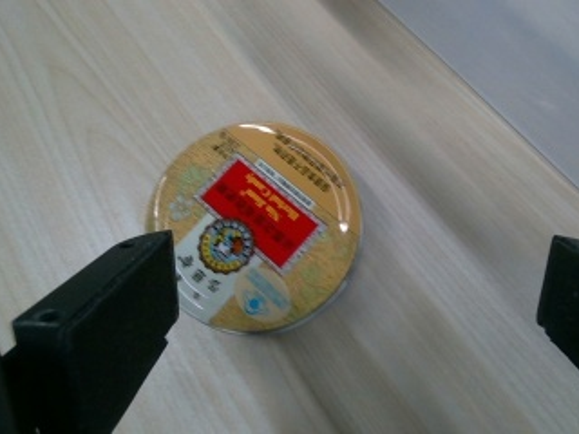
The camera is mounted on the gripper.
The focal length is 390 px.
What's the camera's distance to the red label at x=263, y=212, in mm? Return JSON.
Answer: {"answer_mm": 126}
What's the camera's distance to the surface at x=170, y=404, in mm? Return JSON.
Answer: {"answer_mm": 135}
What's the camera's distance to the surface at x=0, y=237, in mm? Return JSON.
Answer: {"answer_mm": 162}
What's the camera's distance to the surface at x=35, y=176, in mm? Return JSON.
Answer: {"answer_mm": 167}
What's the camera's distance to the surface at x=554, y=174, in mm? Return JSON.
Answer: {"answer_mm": 141}
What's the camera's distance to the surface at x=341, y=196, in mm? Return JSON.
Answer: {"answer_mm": 125}
